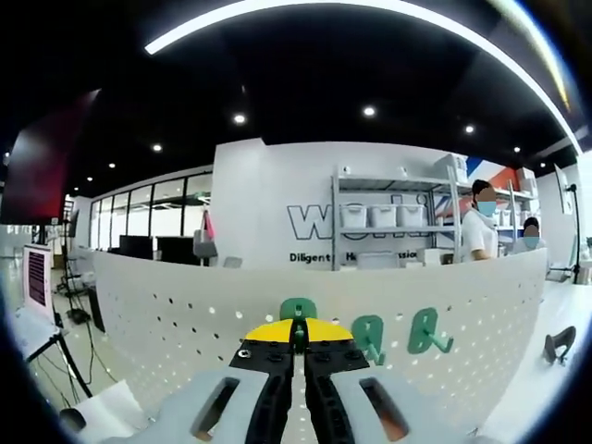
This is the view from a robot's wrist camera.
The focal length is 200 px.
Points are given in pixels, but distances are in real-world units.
- Distance, point 324,226 to point 194,215?
- 2.42 meters
- Distance, point 158,178 to point 203,177?
- 1.36 meters
- Distance, point 220,201 to point 189,197?
- 1.36 meters
- Along the camera's optical axis, how much farther is point 158,178 than point 324,226?
- 0.93 meters
- What depth would a depth sensor at the camera report for point 241,325?
- 0.14 meters
- Estimate the distance between the camera and point 189,197.
- 3.35 meters
- From this vantage point, how far off is point 220,201?
- 2.52 meters
